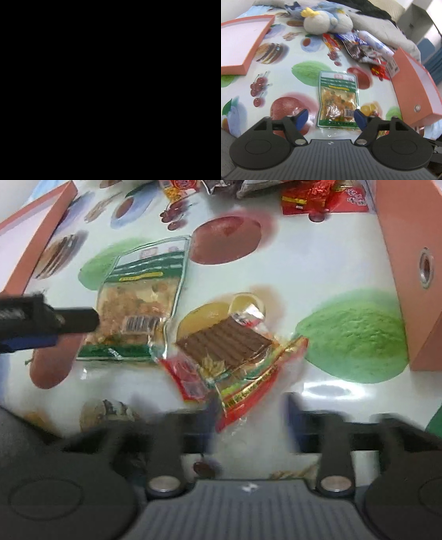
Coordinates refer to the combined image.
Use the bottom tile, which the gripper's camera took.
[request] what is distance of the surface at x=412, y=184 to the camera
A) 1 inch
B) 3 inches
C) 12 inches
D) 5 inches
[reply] D
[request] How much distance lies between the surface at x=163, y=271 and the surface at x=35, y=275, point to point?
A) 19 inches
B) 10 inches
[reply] B
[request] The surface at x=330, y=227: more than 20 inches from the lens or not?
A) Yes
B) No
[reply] B
